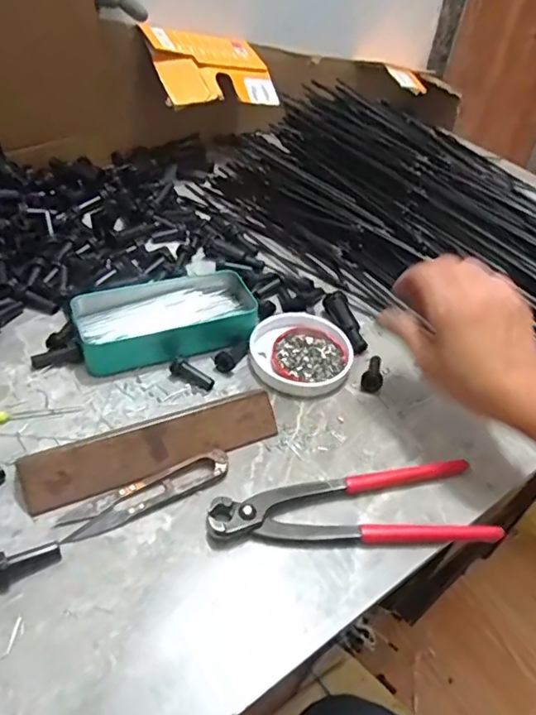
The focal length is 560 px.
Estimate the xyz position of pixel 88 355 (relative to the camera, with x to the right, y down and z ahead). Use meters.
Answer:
(-0.145, -0.002, 0.450)

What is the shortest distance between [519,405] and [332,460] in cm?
13.7

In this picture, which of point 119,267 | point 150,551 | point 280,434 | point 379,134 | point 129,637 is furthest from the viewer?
point 379,134

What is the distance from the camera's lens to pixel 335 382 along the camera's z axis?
1.546 ft

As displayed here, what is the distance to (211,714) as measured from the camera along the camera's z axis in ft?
0.976

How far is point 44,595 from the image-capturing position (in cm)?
32.8

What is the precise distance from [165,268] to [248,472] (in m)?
0.243

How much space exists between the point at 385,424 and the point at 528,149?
5.512 feet

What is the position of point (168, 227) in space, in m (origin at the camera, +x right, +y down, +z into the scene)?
(-0.111, -0.145, 0.621)

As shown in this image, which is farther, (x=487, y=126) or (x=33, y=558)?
(x=487, y=126)

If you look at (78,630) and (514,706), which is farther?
(514,706)

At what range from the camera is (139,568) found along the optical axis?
0.345 metres

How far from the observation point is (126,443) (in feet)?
1.270

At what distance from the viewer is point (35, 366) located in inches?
18.08

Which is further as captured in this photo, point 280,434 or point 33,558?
point 280,434

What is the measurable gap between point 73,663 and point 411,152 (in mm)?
587

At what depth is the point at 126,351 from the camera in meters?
0.461

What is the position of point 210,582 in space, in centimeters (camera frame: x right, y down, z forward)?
(-3.6, 14.0, 34.7)

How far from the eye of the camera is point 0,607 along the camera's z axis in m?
0.321

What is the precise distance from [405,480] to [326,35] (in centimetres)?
82.4

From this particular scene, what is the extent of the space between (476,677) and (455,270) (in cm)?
99.1

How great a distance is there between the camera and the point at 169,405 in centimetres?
44.5

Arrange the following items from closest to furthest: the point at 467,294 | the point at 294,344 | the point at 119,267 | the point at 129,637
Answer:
the point at 129,637 → the point at 467,294 → the point at 294,344 → the point at 119,267
